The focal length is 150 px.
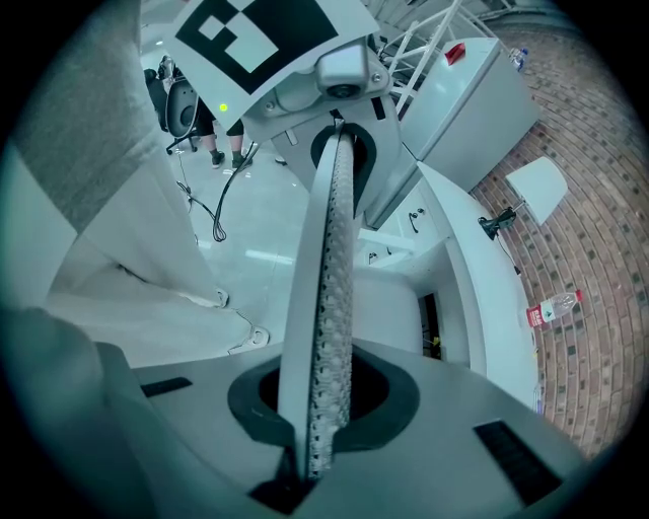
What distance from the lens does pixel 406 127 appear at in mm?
783

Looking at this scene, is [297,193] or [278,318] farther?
[297,193]

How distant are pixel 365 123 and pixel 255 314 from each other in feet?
2.904

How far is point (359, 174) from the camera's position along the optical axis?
11.6cm

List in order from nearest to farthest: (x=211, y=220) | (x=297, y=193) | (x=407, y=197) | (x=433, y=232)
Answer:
(x=433, y=232) < (x=407, y=197) < (x=211, y=220) < (x=297, y=193)

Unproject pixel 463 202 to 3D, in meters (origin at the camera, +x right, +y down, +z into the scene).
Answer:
(0.570, -0.248, 0.491)

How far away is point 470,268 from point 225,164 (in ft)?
6.292

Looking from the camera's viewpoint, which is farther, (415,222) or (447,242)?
(415,222)

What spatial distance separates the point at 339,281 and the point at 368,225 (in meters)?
1.292

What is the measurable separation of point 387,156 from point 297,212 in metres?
1.122

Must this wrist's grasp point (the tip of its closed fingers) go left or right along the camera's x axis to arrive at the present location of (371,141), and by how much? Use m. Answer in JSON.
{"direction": "right", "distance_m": 0.038}

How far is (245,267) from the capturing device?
0.860 m

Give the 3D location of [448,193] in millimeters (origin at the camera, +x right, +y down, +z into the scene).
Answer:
(464, -262, 467)

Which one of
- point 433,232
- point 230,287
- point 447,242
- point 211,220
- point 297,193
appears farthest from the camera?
point 297,193

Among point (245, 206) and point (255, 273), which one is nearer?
point (255, 273)

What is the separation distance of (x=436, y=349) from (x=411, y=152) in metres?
1.341

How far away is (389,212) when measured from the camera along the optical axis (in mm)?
1107

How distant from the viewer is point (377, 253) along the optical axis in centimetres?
84.7

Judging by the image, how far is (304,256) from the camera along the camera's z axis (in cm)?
7.3

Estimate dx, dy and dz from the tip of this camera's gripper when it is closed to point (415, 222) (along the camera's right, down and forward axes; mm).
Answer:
(371, -215, 470)

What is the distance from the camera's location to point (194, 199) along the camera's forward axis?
957mm

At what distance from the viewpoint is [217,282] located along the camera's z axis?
0.772 m

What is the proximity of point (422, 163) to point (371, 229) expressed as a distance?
2.533ft

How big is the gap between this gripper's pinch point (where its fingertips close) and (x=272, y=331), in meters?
0.771

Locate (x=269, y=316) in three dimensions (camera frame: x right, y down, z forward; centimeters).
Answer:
(-32.0, 30.4, 77.4)

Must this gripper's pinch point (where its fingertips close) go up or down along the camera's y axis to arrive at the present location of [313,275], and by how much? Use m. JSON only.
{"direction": "up", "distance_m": 0.047}

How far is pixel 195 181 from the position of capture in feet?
3.378
